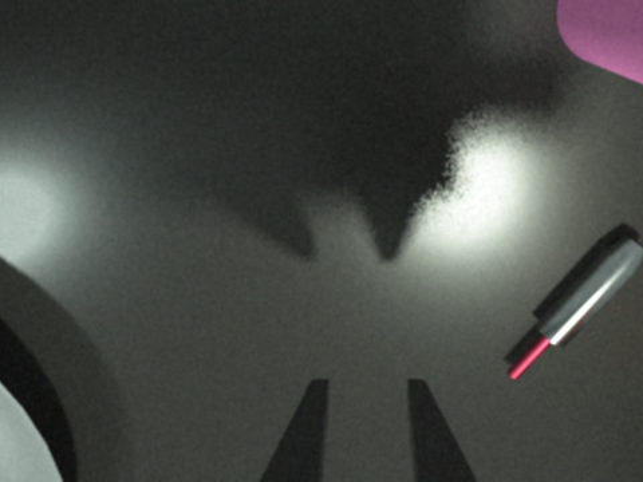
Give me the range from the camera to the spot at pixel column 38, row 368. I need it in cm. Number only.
20.5
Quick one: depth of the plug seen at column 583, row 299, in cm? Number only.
16.1
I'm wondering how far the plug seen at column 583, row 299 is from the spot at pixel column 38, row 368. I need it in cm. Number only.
17.5
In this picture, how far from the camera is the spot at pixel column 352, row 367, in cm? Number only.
19.0
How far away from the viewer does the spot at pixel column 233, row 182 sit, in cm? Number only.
17.0
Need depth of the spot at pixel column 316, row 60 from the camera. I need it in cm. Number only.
15.4
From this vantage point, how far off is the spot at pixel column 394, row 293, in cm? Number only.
17.8
